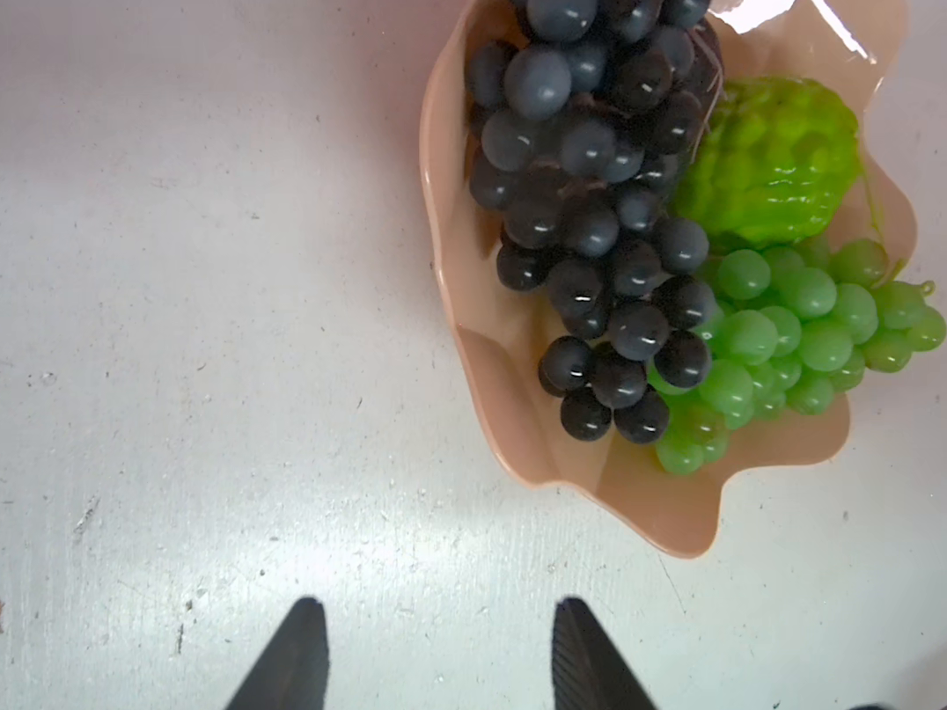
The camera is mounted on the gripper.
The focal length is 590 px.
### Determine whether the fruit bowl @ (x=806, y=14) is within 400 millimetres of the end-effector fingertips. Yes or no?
yes

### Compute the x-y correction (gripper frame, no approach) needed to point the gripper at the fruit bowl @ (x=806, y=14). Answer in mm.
right 165; up 77

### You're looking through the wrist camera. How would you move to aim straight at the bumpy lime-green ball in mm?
right 129; up 32

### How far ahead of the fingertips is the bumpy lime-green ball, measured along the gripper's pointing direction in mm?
155

